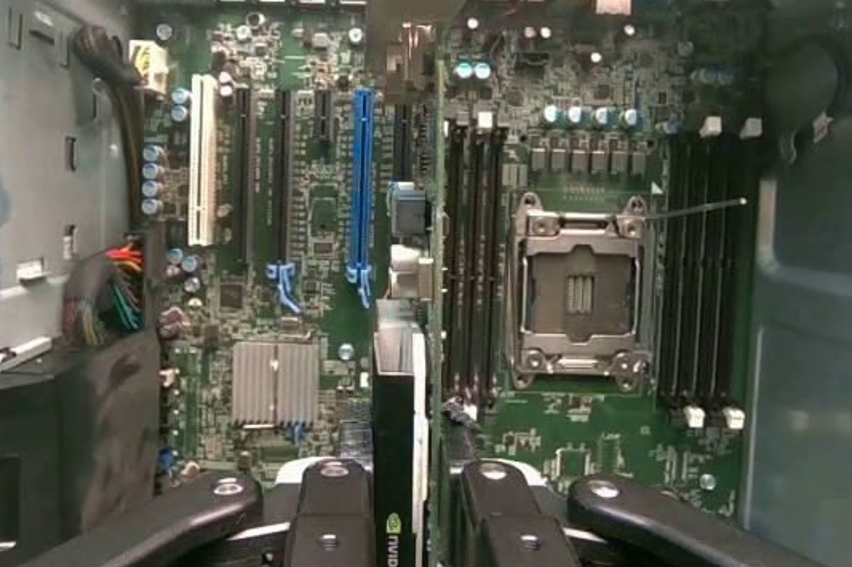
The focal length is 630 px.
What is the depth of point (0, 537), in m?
0.21
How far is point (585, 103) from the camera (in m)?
0.33
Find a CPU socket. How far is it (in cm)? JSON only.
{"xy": [574, 265], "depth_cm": 32.7}
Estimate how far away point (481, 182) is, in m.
0.33
